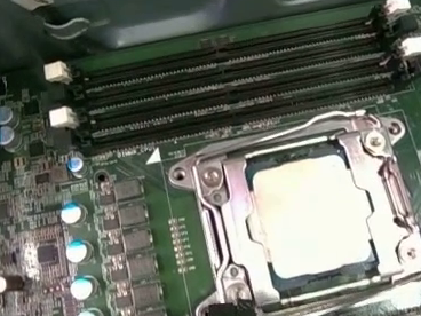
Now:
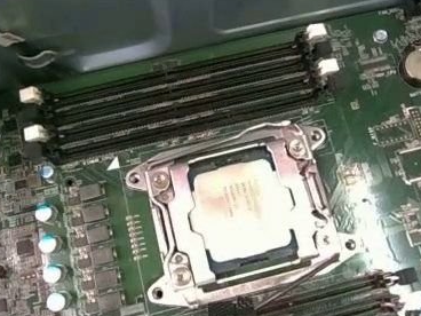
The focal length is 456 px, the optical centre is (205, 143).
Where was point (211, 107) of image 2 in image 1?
[269, 91]
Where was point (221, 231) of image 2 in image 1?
[285, 241]
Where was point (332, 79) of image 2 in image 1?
[419, 61]
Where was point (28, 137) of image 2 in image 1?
[54, 122]
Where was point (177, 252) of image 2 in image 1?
[232, 264]
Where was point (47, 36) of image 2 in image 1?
[79, 0]
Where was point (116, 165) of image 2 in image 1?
[157, 158]
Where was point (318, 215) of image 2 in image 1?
[401, 224]
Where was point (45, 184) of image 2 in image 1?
[72, 179]
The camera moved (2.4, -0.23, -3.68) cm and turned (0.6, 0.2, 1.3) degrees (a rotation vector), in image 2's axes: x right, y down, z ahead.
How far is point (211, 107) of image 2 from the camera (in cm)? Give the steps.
Same point in image 1: (269, 91)
Lens distortion: small
Corrected for the turn = (269, 91) rotated by (-0.6, -0.2, -1.3) degrees = (266, 94)
Disparity in x = 266 − 211 = 55 px
Pixels from centre = 266 − 205 = 61 px
Depth = (focal length × move right − pixels from centre × move ahead) / disparity = (456 × 2.4 − 61 × (-3.68)) / 55 = (1094.4 − (-224.48)) / 55 = 1318.88 / 55 = 24.0 cm
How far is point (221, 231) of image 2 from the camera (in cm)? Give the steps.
Same point in image 1: (285, 241)
Lens distortion: small
Corrected for the turn = (285, 241) rotated by (-0.6, -0.2, -1.3) degrees = (286, 244)
Disparity in x = 286 − 221 = 65 px
Pixels from centre = 286 − 205 = 81 px
Depth = (focal length × move right − pixels from centre × move ahead) / disparity = (456 × 2.4 − 81 × (-3.68)) / 65 = (1094.4 − (-298.08)) / 65 = 1392.48 / 65 = 21.4 cm
